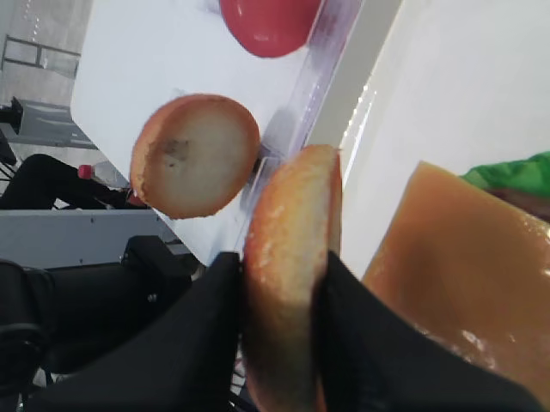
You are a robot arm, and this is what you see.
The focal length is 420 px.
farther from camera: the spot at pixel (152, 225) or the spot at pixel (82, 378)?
the spot at pixel (152, 225)

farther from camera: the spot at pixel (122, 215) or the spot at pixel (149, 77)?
the spot at pixel (122, 215)

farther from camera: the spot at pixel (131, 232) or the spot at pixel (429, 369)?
the spot at pixel (131, 232)

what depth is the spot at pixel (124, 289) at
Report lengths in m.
about 0.401 meters

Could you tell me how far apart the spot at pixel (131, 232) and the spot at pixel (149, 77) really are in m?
about 0.579 meters

